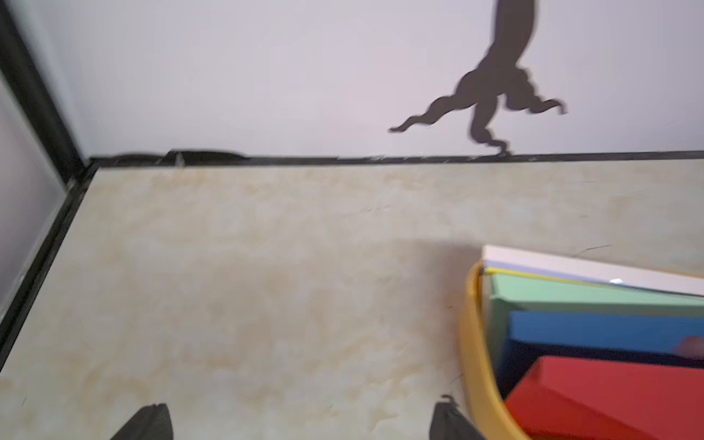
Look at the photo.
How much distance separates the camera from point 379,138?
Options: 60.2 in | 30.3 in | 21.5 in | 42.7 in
21.5 in
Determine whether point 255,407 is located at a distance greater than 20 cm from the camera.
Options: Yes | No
Yes
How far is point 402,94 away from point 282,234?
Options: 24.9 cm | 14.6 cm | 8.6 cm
24.9 cm
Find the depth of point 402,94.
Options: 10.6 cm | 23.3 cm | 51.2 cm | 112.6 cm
51.2 cm
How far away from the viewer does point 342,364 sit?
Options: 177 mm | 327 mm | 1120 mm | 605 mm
327 mm
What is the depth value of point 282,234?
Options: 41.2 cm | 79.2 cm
41.2 cm
